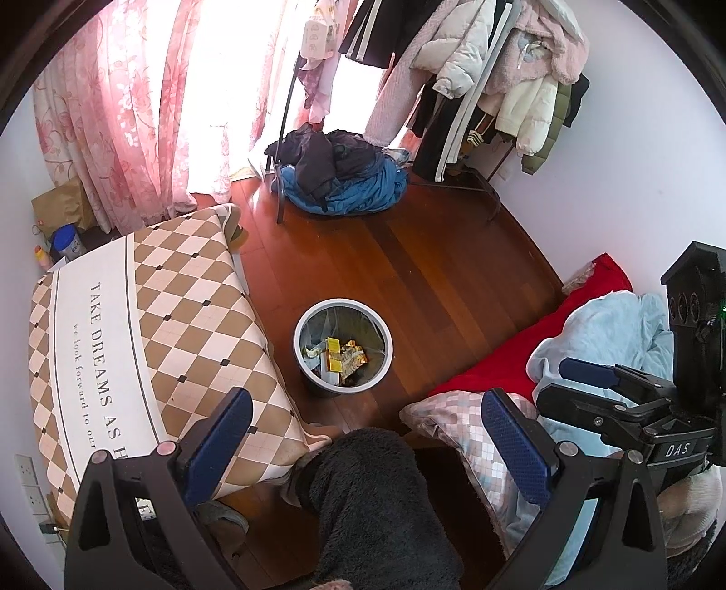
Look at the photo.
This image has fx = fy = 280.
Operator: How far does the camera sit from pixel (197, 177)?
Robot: About 37.8 inches.
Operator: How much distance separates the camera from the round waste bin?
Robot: Roughly 27.1 inches.
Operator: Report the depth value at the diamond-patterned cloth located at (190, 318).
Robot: 16.9 inches, roughly.
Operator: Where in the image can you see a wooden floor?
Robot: (431, 272)
